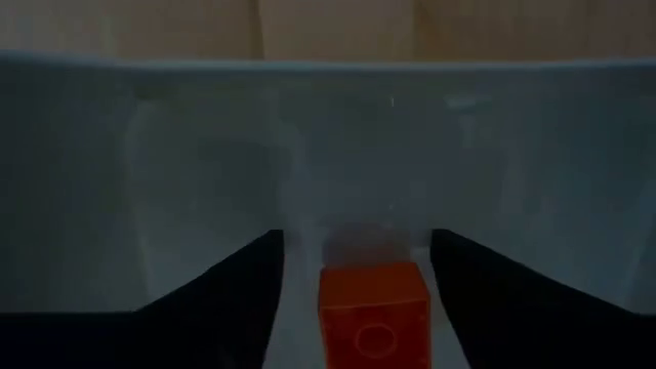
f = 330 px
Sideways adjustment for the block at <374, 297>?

right: 4 mm

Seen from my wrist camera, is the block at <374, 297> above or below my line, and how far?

down: 11 mm

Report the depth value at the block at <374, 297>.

101 mm

